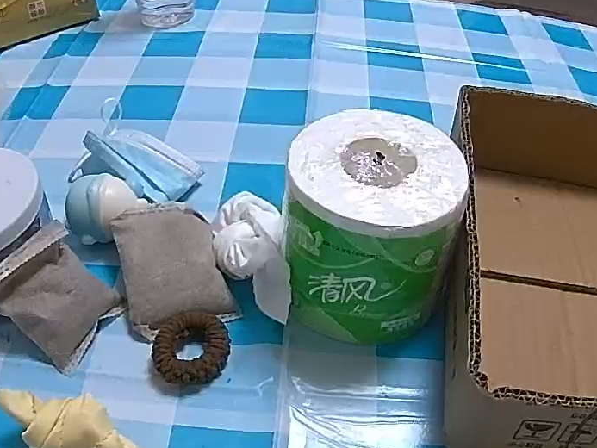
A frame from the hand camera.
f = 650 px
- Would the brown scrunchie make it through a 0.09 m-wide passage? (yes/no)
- yes
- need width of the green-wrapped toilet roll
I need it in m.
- about 0.087 m
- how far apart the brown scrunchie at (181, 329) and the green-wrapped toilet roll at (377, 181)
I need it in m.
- about 0.136 m
